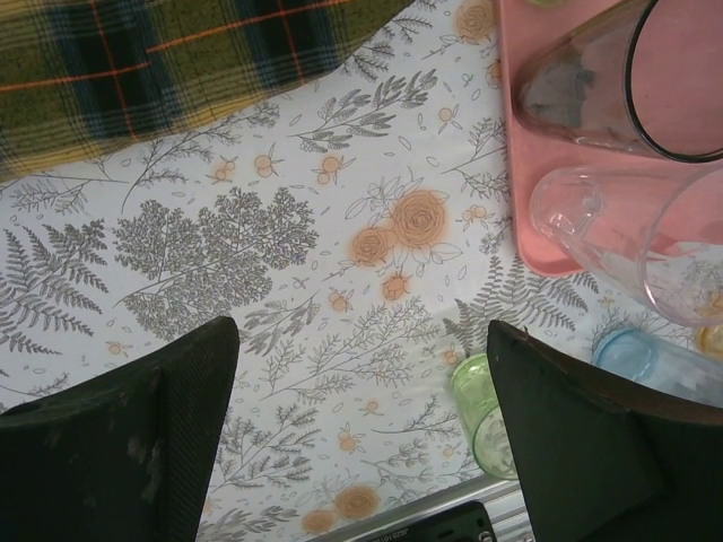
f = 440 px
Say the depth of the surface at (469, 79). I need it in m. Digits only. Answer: 0.312
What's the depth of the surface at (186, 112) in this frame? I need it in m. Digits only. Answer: 0.272
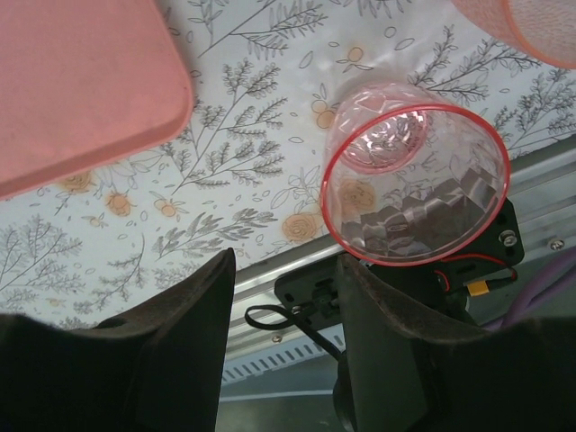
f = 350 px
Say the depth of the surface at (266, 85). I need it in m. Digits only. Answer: 0.222
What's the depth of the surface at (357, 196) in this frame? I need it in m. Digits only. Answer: 0.257
